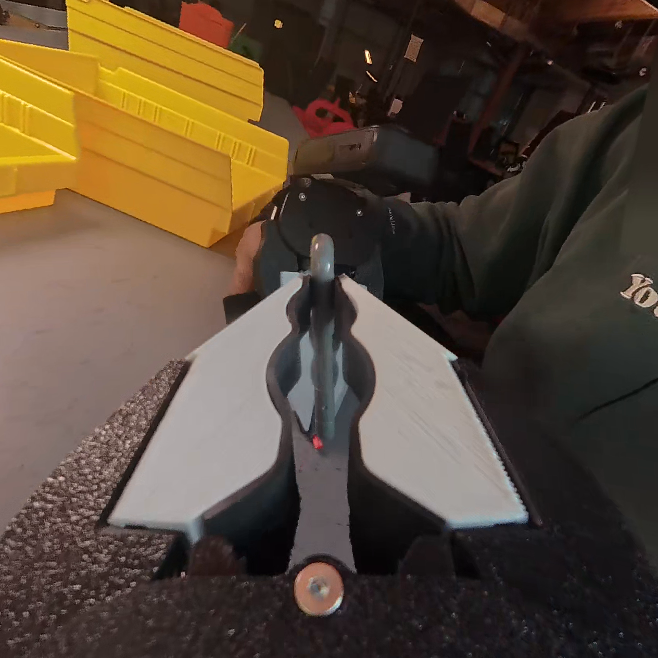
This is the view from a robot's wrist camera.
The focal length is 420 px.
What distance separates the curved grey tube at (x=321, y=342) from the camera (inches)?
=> approx. 5.8 inches
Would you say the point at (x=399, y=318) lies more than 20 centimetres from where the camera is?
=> no
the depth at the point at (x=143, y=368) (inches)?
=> approx. 10.6 inches
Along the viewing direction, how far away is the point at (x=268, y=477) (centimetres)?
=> approx. 7.0 centimetres
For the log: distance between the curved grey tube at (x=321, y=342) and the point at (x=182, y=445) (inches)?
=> approx. 3.0 inches
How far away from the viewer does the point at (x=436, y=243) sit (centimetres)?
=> approx. 41.9 centimetres
